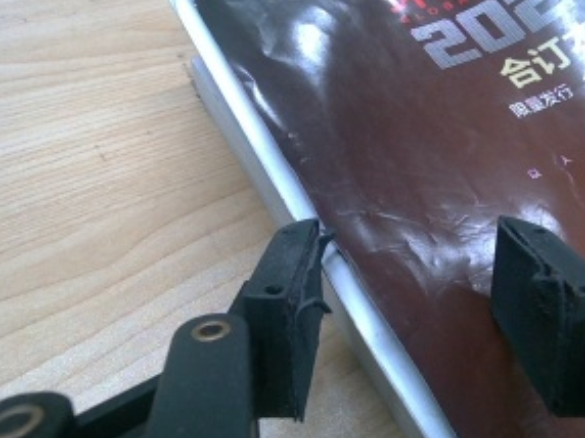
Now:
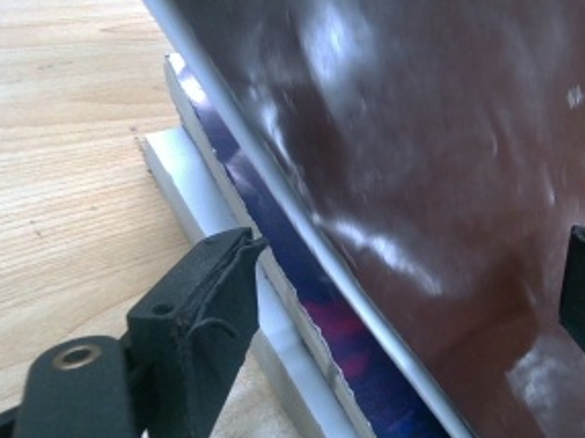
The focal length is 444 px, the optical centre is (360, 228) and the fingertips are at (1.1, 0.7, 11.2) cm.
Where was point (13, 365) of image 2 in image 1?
[91, 271]
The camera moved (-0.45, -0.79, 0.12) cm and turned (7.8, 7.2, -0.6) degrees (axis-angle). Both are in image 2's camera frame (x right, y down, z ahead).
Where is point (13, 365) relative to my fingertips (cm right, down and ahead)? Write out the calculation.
In image 1: (91, 271)
Lens distortion: small
Corrected for the turn = (91, 271) rotated by (-7.8, -7.2, 0.6) degrees = (-1, 337)
Disparity in y = 337 - 365 = -28 px
Pixels from centre = 337 - 228 = 109 px
Depth = (focal length · move down - pixels from centre · move ahead) / disparity = (444 · (-0.79) - 109 · 0.12) / (-28) = (-350.76 - 13.08) / (-28) = -363.84 / (-28) = 13.0 cm
Right of the camera ≈ -10.3 cm
Down from the camera ≈ 4.1 cm
Offset = (right, down, depth) - fingertips = (-10.3, 4.1, 13.0) - (1.1, 0.7, 11.2) = (-11.4, 3.4, 1.8) cm
Would the fingertips close on that exact spot? no
